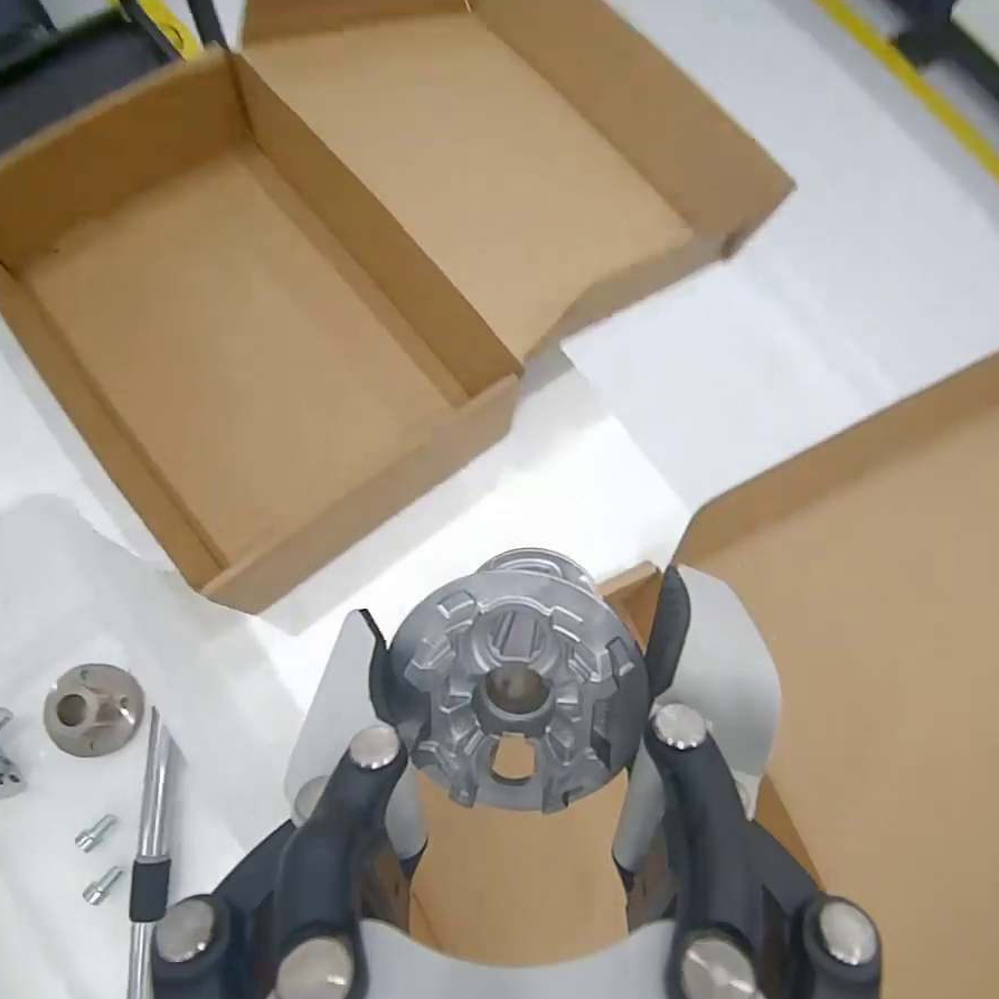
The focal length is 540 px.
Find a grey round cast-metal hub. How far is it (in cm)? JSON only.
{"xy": [520, 682], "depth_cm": 11.5}
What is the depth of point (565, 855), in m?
0.328
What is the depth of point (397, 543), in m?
0.353
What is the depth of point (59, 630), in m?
0.319
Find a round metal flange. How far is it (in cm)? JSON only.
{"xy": [93, 710], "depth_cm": 30.4}
